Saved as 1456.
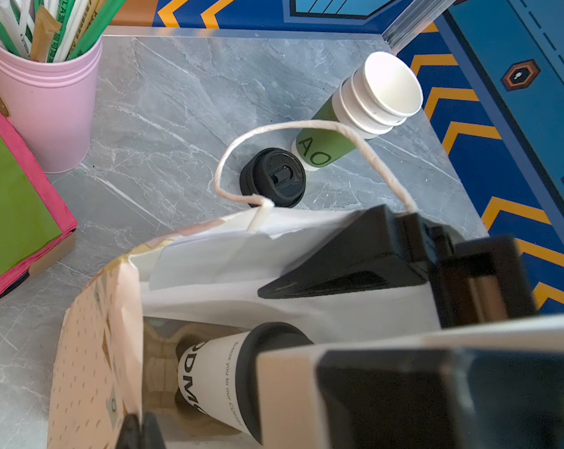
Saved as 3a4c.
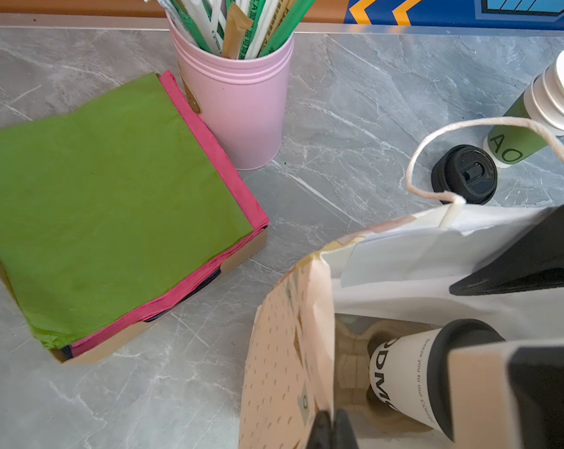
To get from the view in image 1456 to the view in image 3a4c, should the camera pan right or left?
left
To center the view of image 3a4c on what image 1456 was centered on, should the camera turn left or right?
right
